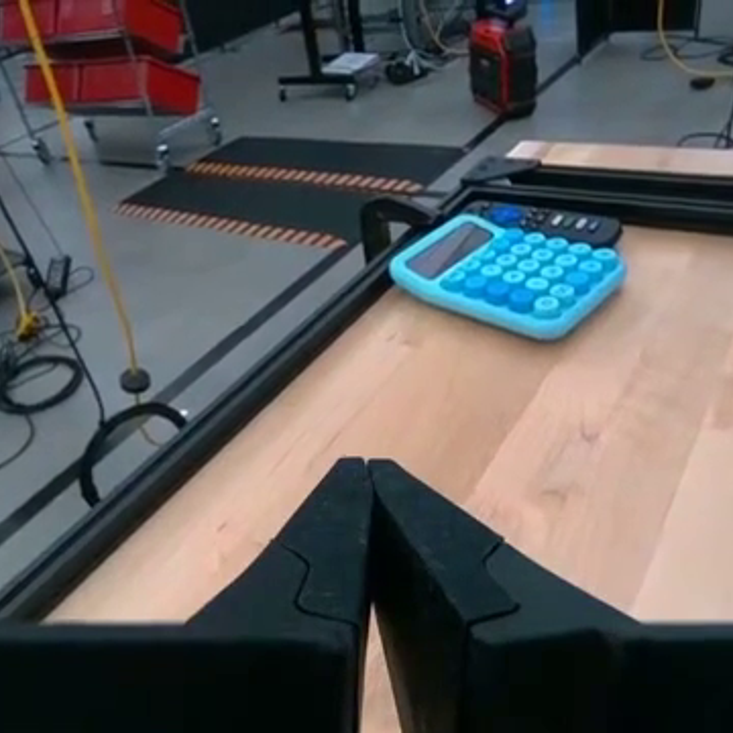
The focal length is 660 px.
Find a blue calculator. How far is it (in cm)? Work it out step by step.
Position in the image: (524, 282)
Endpoints: (395, 256), (607, 296)
Span in the image = sqrt((607 - 395)^2 + (296 - 256)^2) = 216 px
Physical span: about 16.4 cm
Depth = focal length * physical span / span in the image = 660 * 16.4 / 216 = 50.1 cm
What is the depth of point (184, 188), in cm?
339.0
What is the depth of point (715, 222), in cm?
52.7
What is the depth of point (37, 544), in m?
1.586
